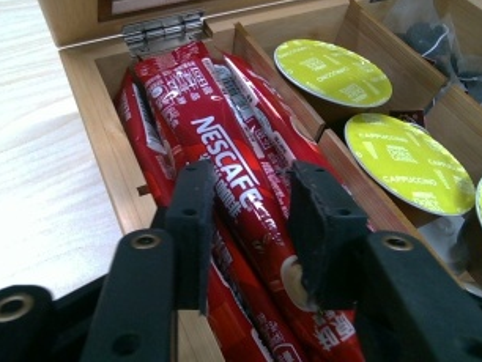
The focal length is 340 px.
### Going by the image alone, is the top red sachet on the right or the left of the hinge?
right

### Vertically in the image, from the top red sachet to the hinge: up or down?
up

### Is the hinge narrow enough for gripper fingers that max out at 0.032 metres?
yes

